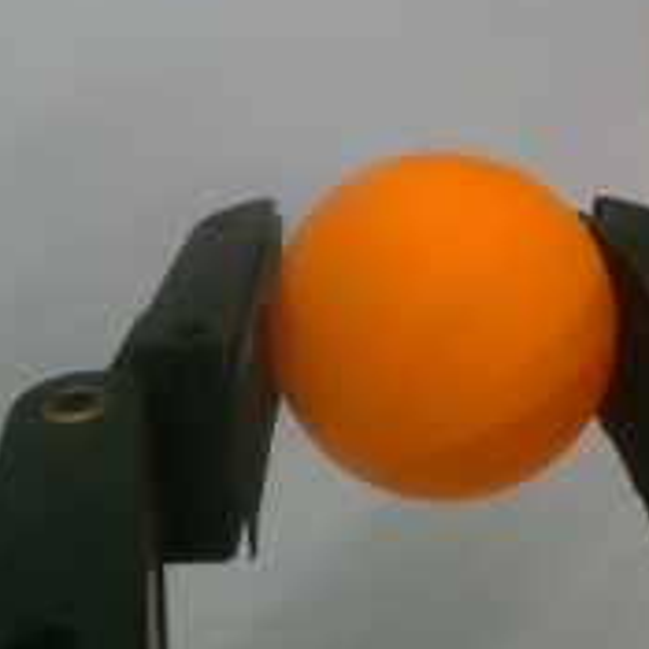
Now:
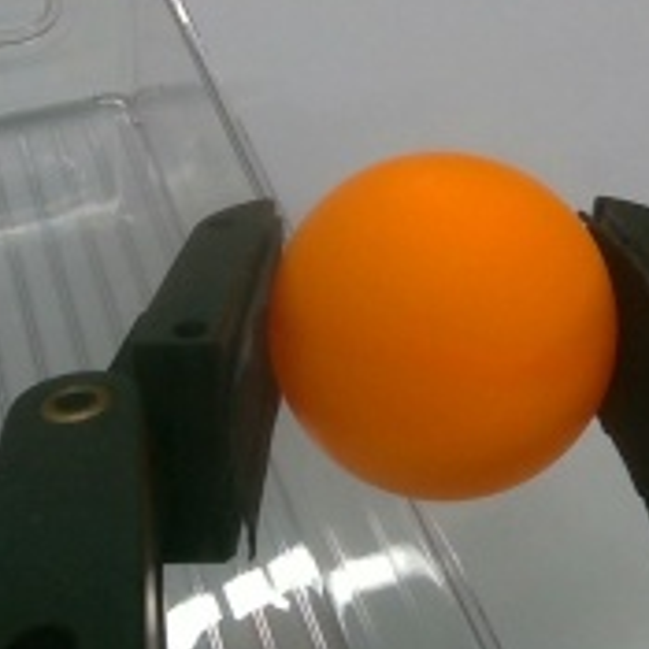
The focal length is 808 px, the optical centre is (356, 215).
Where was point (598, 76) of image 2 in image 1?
[264, 48]
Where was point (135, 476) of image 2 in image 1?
on the gripper
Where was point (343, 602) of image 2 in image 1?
out of view
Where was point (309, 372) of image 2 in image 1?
on the gripper
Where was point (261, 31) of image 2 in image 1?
out of view
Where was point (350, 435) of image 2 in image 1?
on the gripper
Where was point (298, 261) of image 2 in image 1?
on the gripper
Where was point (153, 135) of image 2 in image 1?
out of view
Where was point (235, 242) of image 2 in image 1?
on the gripper
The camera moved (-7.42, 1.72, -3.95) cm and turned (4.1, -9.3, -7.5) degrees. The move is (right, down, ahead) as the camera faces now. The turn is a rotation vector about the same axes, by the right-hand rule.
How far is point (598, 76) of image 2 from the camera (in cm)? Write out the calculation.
Same point in image 1: (264, 48)
Lens distortion: small
Without the rotation = (264, 48) rotated by (-4.1, 9.3, 7.5) degrees = (414, 106)
Shift in x = 414 − 598 = -184 px
Pixels from centre = 414 − 356 = 58 px
Depth = (focal length × move right − pixels from centre × move ahead) ÷ shift = (808 × (-7.42) − 58 × (-3.95)) ÷ (-184) = (-5995.36 − (-229.1)) ÷ (-184) = -5766.26 ÷ (-184) = 31.3 cm
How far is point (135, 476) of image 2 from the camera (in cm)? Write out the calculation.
Same point in image 1: it moves with the camera, so can't triangulate
Depth ≈ 5.9 cm
